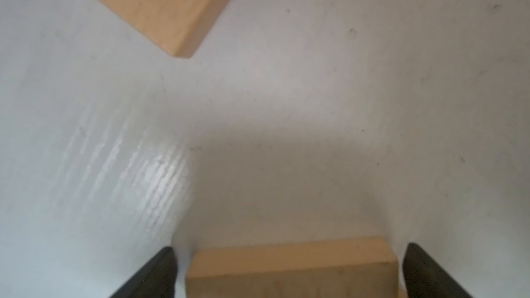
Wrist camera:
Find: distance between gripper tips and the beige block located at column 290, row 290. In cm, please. 1 centimetre
